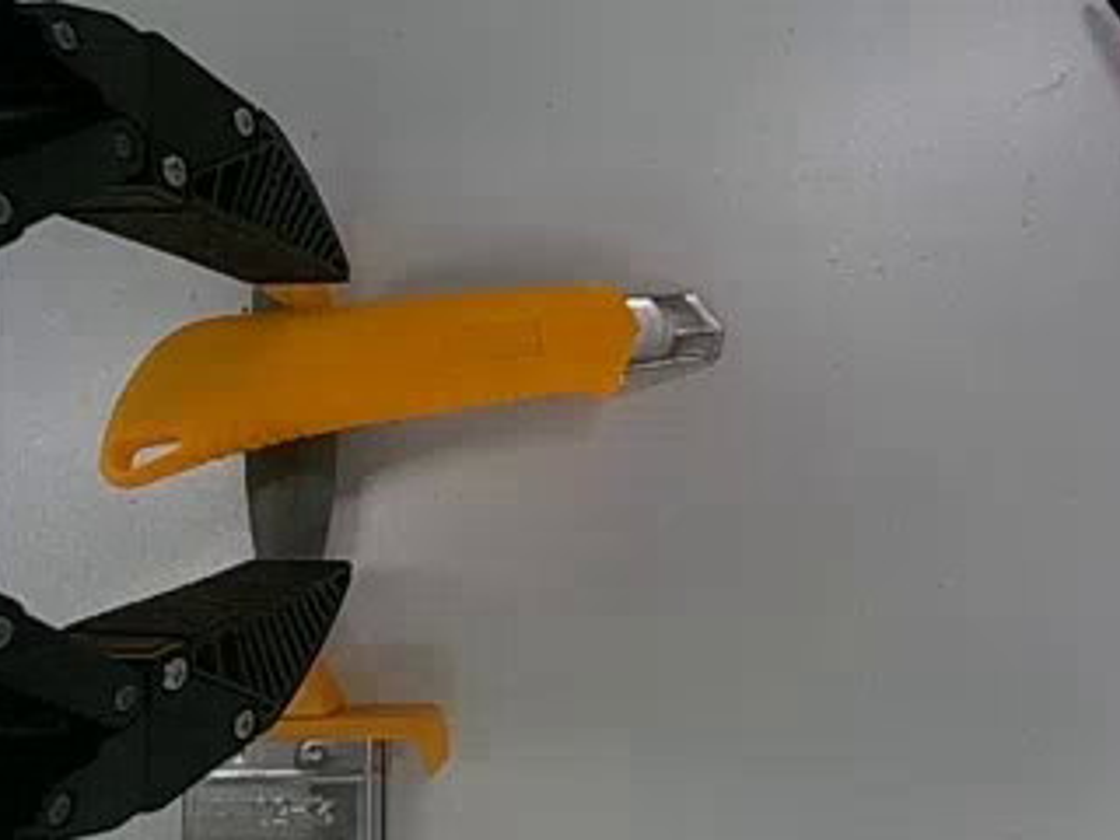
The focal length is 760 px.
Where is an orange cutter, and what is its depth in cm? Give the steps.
Pixel: (425, 358)
Edge pixels: (113, 414), (697, 300)
Apparent size = sqrt((697 - 113)**2 + (414 - 300)**2) = 595 px
Physical size ~ 14.7 cm
Distance from the camera = focal length * physical size / apparent size = 760 * 14.7 / 595 = 18.8 cm
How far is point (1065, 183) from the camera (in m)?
0.222
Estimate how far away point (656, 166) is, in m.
0.223
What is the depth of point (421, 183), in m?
0.222
